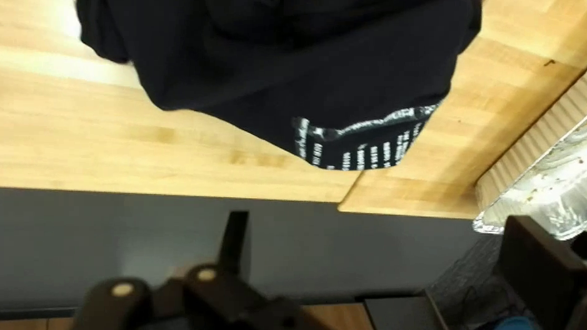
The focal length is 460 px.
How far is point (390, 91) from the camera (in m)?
0.461
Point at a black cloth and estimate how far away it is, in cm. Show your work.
Pixel: (294, 63)
Edge pixels: (119, 63), (456, 63)
Size in pixels = 456 - 119 = 337 px
Physical size: about 34.0 cm
Distance = focal length * physical size / size in pixels = 460 * 34.0 / 337 = 46.4 cm
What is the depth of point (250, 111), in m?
0.494
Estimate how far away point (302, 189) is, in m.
0.707
